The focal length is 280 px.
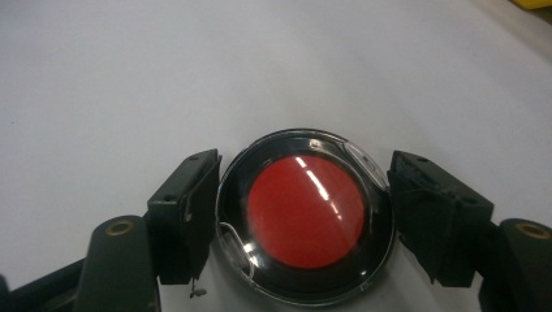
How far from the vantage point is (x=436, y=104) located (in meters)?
0.13

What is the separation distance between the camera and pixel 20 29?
15.1 cm

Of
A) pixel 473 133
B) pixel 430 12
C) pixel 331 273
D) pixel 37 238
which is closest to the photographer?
pixel 331 273

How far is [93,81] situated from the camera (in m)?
0.13

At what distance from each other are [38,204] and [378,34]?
171 millimetres

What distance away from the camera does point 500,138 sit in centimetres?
11.8

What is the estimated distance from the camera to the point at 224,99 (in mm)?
128

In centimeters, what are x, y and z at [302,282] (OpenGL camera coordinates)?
(0.7, -3.4, -7.5)

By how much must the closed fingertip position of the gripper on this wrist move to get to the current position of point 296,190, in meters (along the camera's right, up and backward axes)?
(-0.003, -0.002, 0.026)

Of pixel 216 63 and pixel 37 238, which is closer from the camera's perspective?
pixel 37 238

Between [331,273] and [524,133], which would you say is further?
[524,133]

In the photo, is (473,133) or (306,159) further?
(473,133)

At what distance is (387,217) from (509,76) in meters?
0.11

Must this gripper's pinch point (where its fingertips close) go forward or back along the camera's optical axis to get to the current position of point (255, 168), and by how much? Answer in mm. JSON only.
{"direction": "back", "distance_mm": 21}

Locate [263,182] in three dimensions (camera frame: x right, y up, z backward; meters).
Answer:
(-0.004, -0.008, -0.088)

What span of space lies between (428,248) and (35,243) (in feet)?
0.41

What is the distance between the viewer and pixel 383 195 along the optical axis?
8.7 centimetres

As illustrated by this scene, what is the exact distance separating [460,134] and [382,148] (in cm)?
3.5

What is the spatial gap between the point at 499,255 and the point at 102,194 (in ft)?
0.40

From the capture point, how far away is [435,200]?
69 mm

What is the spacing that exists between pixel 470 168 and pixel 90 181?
0.15 metres

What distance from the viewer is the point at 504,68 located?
5.39 inches

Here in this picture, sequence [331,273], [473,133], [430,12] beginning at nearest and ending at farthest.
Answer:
[331,273], [473,133], [430,12]

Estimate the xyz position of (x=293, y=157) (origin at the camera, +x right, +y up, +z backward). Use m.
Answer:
(0.006, 0.000, -0.092)

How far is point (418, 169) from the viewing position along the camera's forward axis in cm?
7.8

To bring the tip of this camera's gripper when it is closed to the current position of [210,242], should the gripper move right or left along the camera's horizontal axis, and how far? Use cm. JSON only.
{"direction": "left", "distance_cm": 2.8}

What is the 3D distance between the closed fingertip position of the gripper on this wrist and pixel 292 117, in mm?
28
